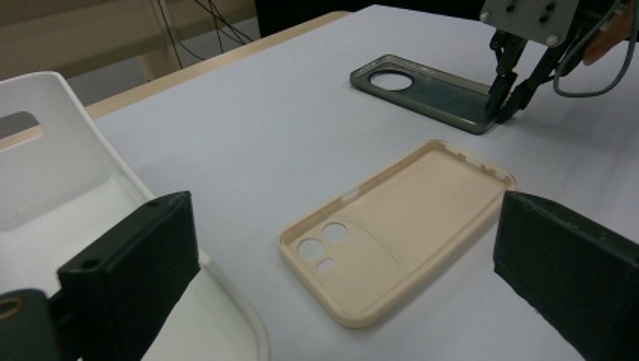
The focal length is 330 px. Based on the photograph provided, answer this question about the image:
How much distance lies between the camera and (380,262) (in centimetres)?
19.9

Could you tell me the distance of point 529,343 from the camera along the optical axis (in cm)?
16.0

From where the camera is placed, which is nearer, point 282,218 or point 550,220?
point 550,220

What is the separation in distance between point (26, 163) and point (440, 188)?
0.303 meters

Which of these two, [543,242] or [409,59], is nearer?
[543,242]

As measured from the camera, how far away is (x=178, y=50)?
1612 mm

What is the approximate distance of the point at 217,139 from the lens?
0.317 m

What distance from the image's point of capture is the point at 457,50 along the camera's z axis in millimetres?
442

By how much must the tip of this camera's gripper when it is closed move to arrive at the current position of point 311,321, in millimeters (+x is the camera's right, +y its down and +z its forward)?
(-14, 69, 62)

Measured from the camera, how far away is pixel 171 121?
0.351 meters

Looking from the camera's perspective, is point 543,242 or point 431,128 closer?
point 543,242

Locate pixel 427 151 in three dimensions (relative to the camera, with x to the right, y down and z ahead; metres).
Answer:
(0.093, -0.025, 0.277)

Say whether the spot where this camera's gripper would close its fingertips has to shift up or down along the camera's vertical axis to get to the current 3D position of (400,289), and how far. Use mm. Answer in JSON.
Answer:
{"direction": "down", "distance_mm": 54}

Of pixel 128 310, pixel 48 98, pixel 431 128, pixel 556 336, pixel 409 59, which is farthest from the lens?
pixel 409 59

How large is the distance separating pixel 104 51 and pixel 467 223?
5.514 ft

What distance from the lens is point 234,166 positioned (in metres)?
0.284

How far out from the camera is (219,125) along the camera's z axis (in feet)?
1.106

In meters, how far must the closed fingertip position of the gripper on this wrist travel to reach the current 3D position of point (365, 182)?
0.135

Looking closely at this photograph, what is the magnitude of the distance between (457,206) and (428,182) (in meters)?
0.030

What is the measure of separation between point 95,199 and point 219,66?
31.8 centimetres

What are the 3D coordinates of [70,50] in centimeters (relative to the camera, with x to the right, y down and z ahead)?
(-101.1, -53.2, 132.0)

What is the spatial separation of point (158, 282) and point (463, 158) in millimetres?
250

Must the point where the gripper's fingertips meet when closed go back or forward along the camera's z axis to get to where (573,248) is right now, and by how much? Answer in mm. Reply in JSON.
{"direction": "back", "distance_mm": 44}

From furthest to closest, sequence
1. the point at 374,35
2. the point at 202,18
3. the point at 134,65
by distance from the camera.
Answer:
the point at 134,65 → the point at 202,18 → the point at 374,35

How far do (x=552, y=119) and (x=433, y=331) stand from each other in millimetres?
256

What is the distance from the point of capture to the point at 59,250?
22.4cm

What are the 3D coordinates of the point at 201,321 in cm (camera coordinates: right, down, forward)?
(-6.4, 7.7, 17.8)
